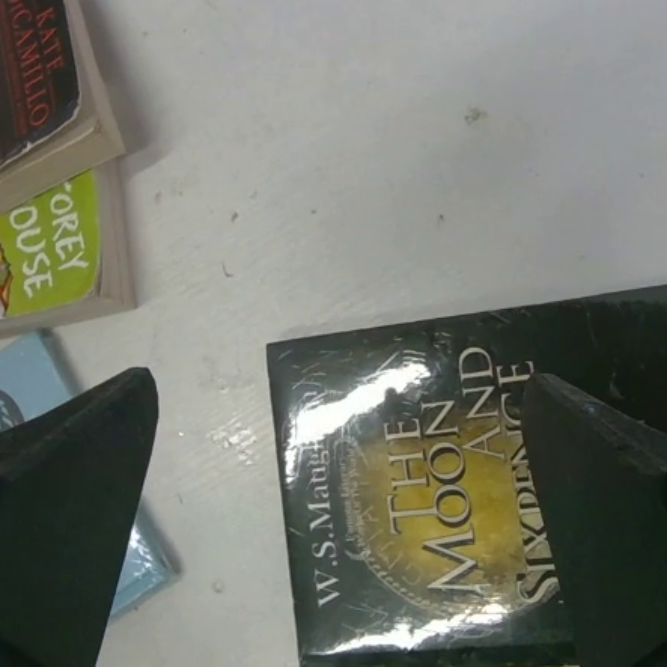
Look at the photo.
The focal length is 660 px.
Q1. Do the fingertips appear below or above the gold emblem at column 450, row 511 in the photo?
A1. above

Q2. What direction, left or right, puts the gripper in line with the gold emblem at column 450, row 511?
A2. right

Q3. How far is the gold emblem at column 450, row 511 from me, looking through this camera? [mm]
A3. 282 mm

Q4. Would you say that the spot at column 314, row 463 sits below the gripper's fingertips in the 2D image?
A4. yes

